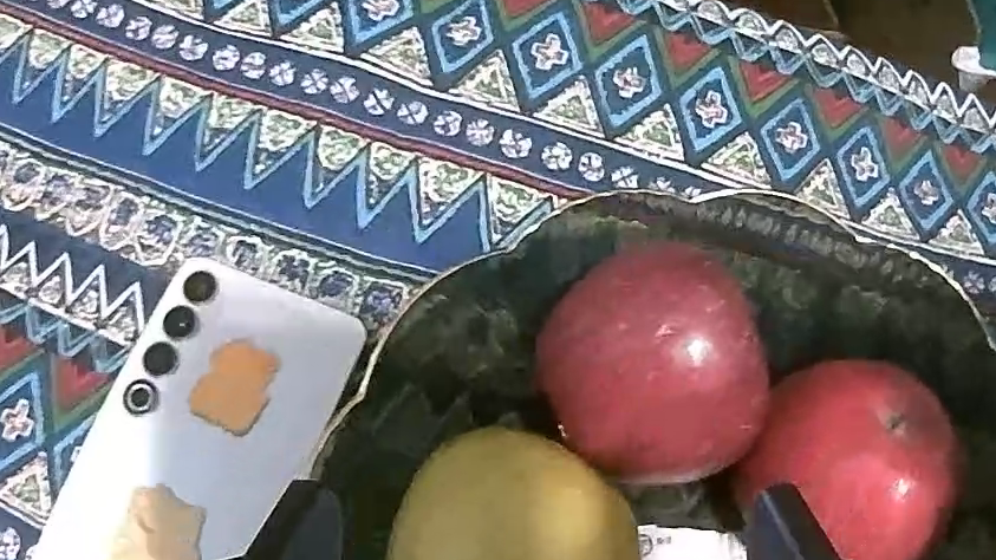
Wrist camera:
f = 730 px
The red apple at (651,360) should sit in the middle of the final image. Adding canvas is not allowed, only trimming: which side, right or left?
Left.
What sign is the red apple's horizontal offset from centre if rightward counts as positive, positive or negative?
Positive.
